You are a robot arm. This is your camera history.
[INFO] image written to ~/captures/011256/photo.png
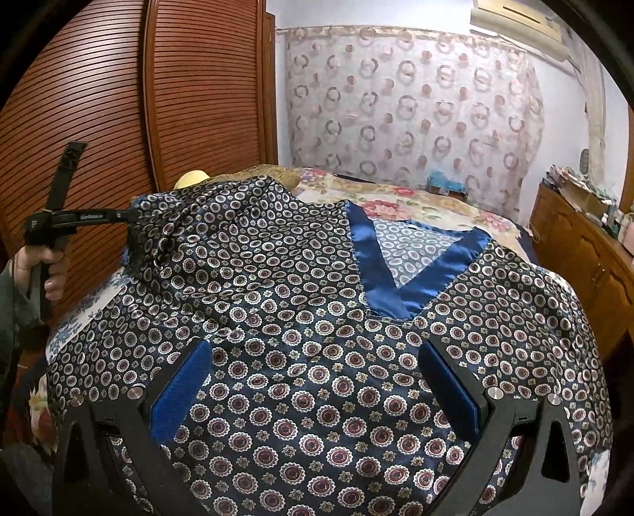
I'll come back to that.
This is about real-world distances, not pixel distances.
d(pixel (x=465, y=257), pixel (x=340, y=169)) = 204 centimetres
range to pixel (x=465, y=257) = 25 centimetres
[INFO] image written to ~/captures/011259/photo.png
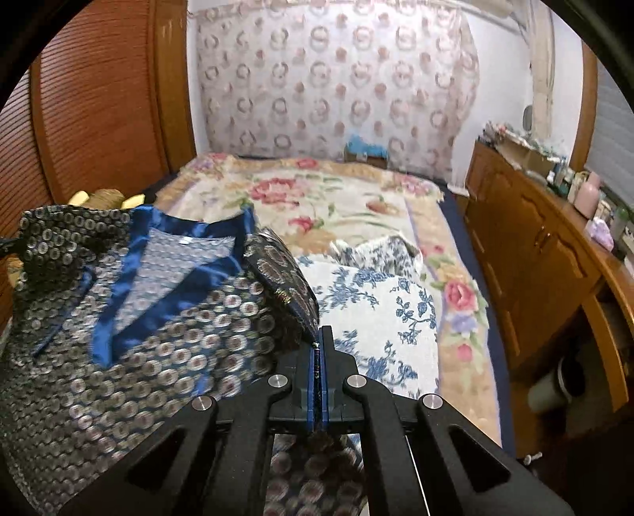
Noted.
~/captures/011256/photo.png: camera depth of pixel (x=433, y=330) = 18 centimetres
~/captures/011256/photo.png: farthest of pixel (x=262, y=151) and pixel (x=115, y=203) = pixel (x=262, y=151)
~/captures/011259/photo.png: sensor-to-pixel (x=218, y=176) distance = 112 centimetres
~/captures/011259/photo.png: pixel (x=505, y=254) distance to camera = 104 centimetres
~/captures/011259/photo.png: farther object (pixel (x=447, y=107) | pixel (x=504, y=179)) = pixel (x=447, y=107)
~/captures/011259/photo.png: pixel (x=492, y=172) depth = 122 centimetres
